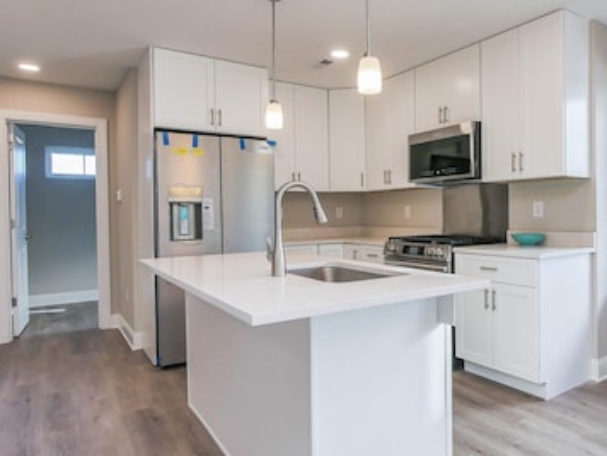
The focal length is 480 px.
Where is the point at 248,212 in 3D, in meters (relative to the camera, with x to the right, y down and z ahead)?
(-0.43, -0.13, 4.21)

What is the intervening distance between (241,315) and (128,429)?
185 centimetres

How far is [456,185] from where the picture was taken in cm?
402

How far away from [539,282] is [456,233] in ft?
4.40

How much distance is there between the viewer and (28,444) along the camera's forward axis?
9.02ft

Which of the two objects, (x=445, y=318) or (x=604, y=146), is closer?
(x=445, y=318)

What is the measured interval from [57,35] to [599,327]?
4.28 meters

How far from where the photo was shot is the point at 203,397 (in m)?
2.80

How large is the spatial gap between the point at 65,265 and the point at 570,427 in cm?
638

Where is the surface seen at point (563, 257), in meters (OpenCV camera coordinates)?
(1.67, 0.19, 2.85)

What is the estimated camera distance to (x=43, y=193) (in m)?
6.72

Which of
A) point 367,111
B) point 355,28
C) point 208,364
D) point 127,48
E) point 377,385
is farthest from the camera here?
point 367,111

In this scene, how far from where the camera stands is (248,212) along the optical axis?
13.8ft

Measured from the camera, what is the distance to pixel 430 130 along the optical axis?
3922 millimetres

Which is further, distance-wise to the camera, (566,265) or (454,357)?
(454,357)

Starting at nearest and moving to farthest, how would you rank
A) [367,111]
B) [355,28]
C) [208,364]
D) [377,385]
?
[377,385]
[208,364]
[355,28]
[367,111]

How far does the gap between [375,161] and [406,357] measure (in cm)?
314

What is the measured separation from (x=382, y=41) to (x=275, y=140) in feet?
4.79

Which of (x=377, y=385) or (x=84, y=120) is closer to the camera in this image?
(x=377, y=385)

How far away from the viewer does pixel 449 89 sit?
147 inches

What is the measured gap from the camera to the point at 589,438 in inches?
88.0

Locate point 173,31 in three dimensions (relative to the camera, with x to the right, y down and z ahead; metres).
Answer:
(-0.87, -1.36, 3.55)

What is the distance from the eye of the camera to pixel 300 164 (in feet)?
15.7
